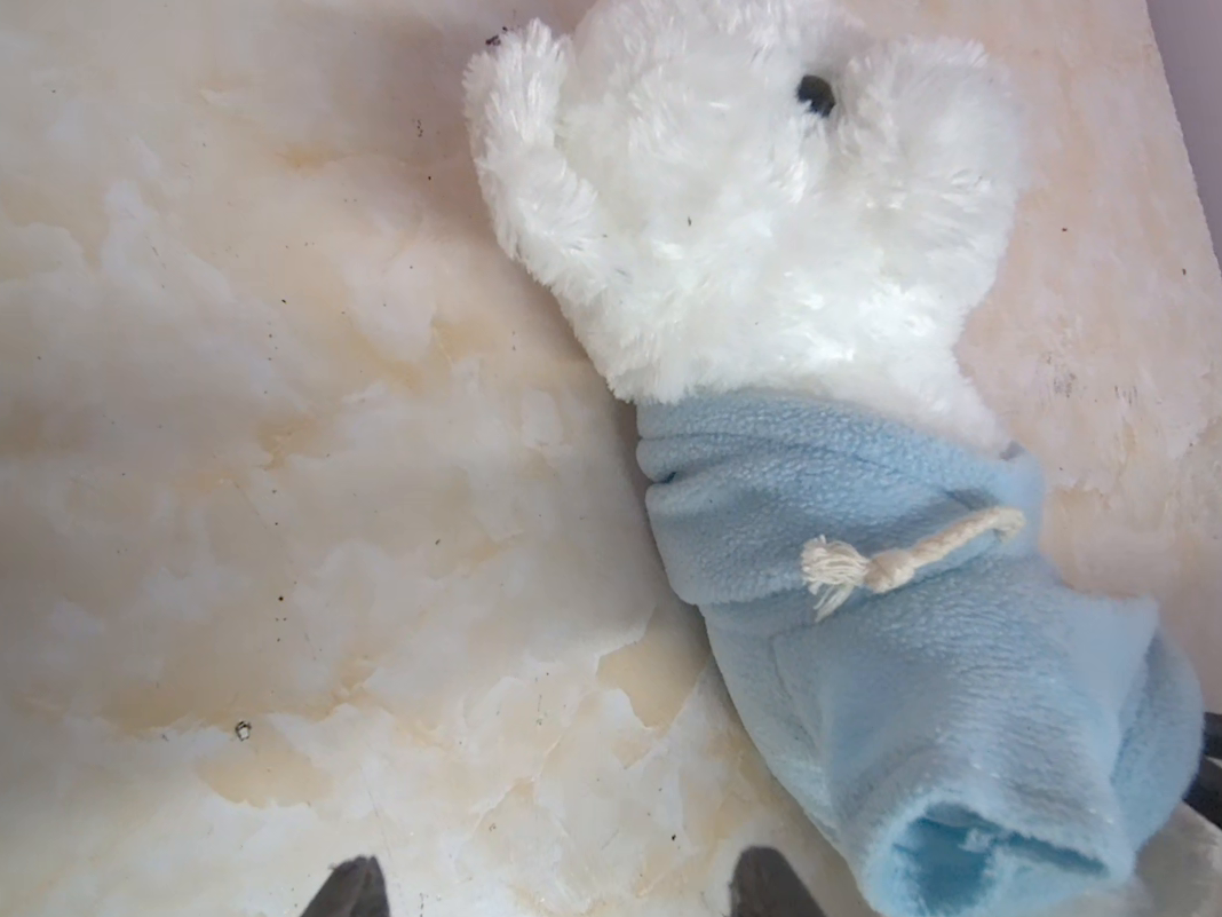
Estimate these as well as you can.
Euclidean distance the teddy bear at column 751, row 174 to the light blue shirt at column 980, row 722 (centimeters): 11.4
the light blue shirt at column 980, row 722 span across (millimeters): 82
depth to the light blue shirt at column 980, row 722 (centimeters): 14.4
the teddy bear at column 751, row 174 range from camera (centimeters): 16.9
